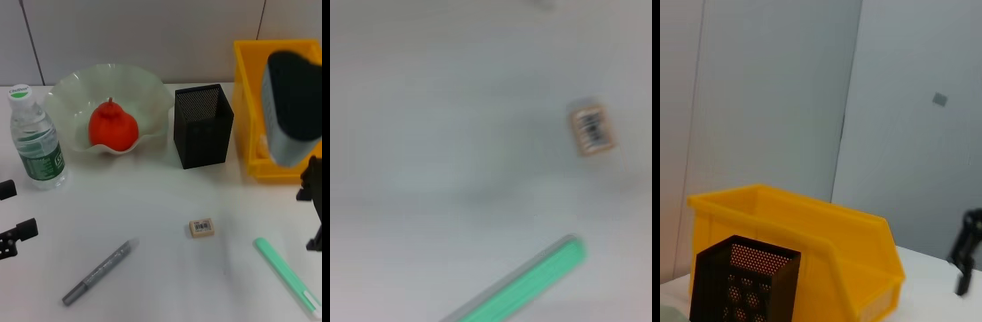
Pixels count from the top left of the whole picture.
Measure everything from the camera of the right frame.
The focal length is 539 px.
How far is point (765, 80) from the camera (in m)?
0.778
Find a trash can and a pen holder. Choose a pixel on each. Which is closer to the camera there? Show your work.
Trash can: at (809, 267), depth ≈ 52.3 cm
Pen holder: at (742, 302), depth ≈ 44.5 cm
Compare the depths: 44.5 < 52.3
Closer to the camera: pen holder
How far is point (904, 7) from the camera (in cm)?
102.8
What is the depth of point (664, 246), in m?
0.651
